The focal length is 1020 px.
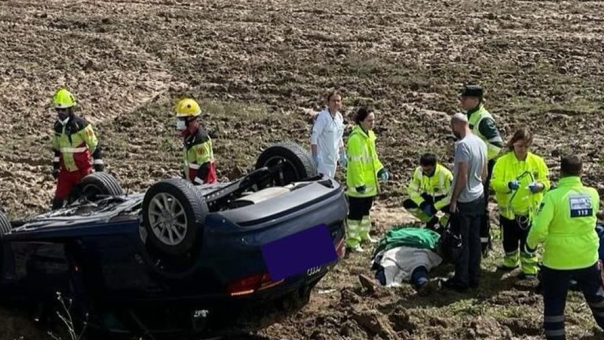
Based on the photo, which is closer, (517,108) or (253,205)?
(253,205)

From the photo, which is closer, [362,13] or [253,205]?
[253,205]

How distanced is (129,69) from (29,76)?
5.78 ft

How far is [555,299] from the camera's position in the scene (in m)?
8.17

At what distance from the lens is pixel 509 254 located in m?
10.3

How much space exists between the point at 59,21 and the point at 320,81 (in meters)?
6.93

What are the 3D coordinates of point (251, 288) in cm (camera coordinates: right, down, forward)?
(-37, 87, 743)

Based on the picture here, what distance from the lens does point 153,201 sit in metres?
7.60

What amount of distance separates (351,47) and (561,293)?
11545 millimetres

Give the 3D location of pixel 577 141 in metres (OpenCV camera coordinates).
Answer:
(3.83, -0.39, 14.34)

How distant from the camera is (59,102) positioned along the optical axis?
38.0 feet

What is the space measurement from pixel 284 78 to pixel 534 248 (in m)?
9.23

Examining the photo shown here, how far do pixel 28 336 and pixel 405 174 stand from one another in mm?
6201

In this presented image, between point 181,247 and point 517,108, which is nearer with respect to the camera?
point 181,247

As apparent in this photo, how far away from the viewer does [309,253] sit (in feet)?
25.2

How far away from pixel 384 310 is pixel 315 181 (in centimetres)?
160

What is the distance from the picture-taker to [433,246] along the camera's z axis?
10.3 metres

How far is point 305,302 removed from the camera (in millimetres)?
8953

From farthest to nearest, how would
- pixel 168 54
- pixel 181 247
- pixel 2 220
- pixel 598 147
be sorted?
1. pixel 168 54
2. pixel 598 147
3. pixel 2 220
4. pixel 181 247

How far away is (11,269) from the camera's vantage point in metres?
8.69

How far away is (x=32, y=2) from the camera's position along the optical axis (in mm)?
22888

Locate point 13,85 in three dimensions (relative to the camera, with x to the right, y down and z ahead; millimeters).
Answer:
(-4949, -1459, 17291)

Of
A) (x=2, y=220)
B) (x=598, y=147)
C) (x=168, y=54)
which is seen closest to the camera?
(x=2, y=220)
